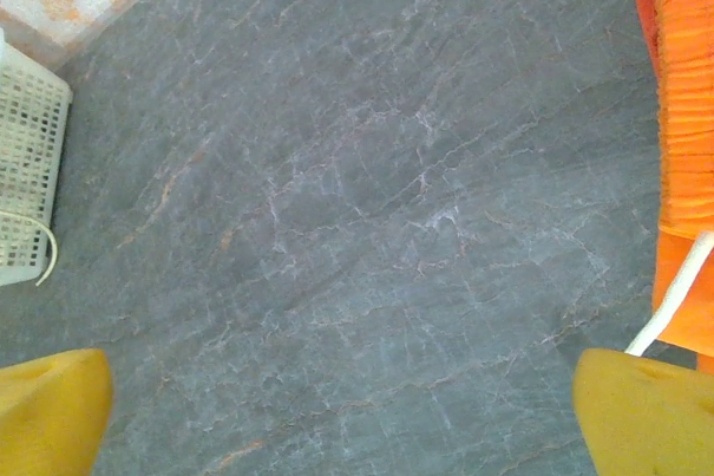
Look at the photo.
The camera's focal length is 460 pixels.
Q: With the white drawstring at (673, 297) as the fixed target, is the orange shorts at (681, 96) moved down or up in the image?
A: Down
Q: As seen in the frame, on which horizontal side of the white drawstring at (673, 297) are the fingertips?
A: Left
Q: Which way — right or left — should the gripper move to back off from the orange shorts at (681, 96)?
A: Left
